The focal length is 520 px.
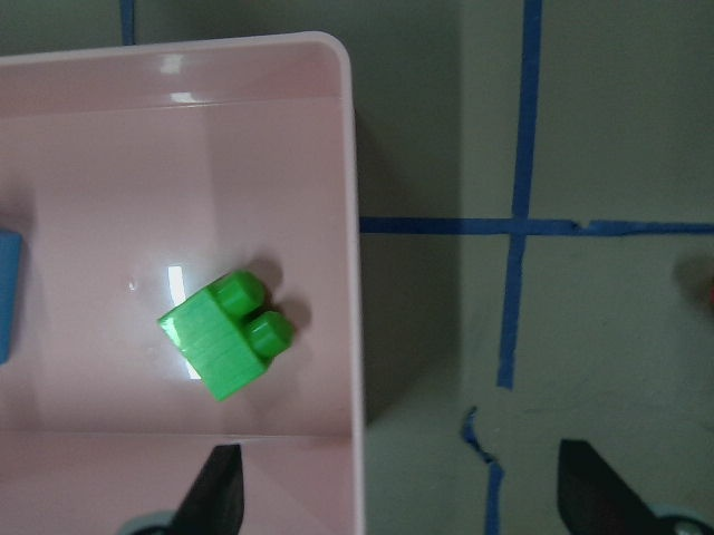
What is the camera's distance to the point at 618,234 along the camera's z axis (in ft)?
1.017

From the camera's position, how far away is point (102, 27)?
0.315 meters

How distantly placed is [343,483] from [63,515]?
156 mm

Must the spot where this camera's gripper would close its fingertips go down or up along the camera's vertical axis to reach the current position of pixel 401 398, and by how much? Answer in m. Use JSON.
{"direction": "down", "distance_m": 0.029}

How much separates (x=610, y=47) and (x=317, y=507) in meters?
0.306

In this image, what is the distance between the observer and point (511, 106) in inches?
11.87

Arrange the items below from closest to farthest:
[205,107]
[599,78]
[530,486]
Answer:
[599,78], [205,107], [530,486]

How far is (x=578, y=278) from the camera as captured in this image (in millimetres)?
318

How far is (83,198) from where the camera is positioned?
33.5 cm

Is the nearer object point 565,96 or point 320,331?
point 565,96

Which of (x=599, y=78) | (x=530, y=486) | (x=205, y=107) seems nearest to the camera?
(x=599, y=78)

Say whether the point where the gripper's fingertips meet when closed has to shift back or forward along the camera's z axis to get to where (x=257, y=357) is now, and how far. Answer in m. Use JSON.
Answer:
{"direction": "forward", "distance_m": 0.150}

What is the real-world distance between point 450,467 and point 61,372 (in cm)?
27.6

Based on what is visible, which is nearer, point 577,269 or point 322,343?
point 577,269

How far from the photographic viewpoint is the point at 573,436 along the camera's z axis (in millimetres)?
338

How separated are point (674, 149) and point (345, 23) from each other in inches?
8.02

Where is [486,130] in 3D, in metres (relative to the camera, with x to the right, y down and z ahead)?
(0.075, -0.080, 0.306)

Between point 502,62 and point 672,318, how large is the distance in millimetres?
186

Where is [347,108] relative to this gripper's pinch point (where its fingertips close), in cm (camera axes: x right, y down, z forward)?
(-1.6, -11.7, 3.3)

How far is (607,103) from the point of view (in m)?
0.297

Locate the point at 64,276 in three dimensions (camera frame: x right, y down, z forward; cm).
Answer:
(-19.8, 0.6, 34.7)

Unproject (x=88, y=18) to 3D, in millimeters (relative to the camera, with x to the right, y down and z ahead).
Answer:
(-165, -152, 315)

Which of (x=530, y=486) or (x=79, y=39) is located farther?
(x=530, y=486)

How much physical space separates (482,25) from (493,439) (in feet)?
0.845

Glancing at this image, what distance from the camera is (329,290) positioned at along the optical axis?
332 mm

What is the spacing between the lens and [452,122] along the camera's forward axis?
1.006 ft

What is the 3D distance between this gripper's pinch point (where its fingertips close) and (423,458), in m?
0.206
